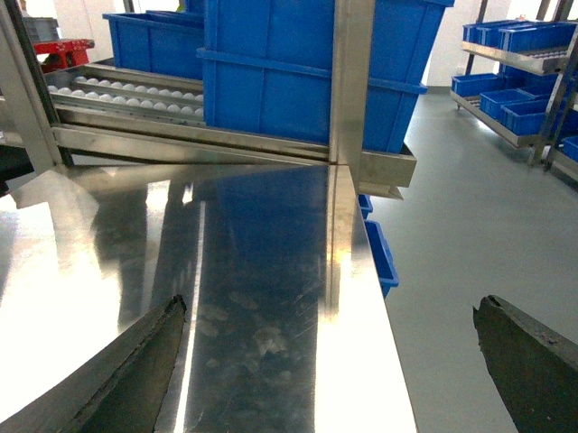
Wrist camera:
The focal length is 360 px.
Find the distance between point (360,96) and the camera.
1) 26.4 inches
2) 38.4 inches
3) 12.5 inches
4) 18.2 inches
1) 26.4 inches
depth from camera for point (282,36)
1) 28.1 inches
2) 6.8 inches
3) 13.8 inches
1) 28.1 inches
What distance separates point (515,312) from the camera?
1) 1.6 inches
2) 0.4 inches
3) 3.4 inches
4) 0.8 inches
3) 3.4 inches
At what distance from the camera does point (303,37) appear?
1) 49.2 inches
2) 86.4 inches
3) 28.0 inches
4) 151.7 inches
3) 28.0 inches
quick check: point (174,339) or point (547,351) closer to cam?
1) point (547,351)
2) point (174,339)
1) point (547,351)
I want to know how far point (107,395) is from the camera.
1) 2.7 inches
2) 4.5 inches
1) 2.7 inches
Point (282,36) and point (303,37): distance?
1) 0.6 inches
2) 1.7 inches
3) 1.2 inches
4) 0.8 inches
2) 1.7 inches
